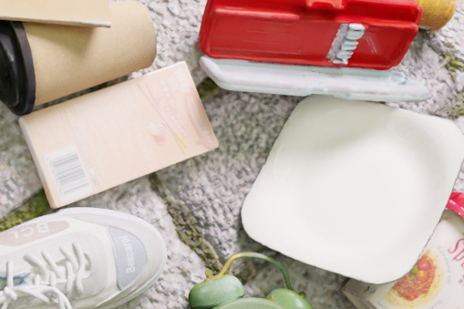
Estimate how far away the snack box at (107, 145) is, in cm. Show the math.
Edge pixels: (34, 163), (201, 99)
Actual size ≈ 15.6 cm
Apparent size = √((201 - 34)² + (163 - 99)²) = 179 px
Focal length ≈ 840 px
Depth = focal length × actual size / apparent size = 840 × 15.6 / 179 = 73.2 cm
